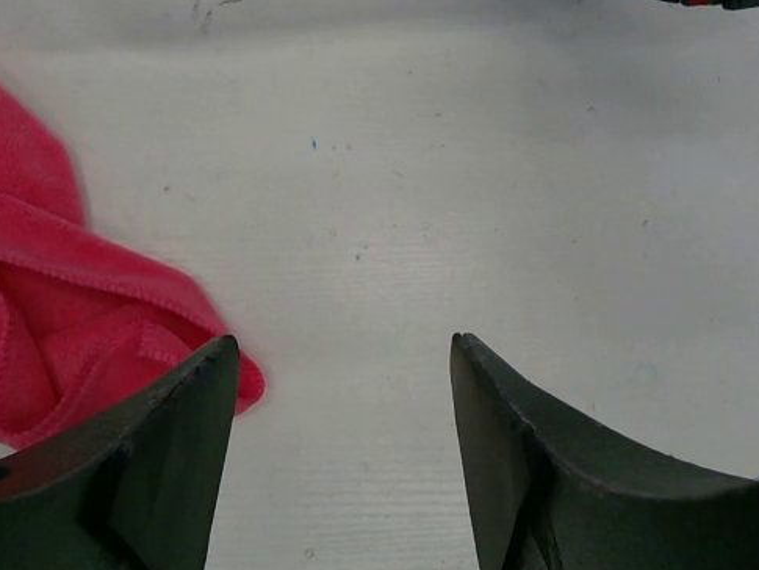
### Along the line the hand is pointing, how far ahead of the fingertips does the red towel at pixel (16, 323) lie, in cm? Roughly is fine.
Something like 6 centimetres.

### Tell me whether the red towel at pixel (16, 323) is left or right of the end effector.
Left!

